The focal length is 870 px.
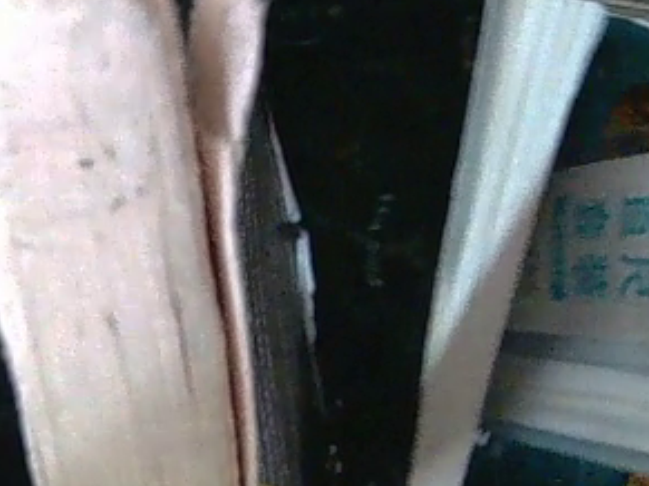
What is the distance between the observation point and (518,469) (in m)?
0.26

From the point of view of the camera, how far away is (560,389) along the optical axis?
246mm

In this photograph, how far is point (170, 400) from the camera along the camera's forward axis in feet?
0.15

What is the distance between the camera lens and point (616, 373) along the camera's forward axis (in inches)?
9.17

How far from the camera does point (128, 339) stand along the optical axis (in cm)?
4.5

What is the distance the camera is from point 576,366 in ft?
0.80

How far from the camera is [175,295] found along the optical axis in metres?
0.04
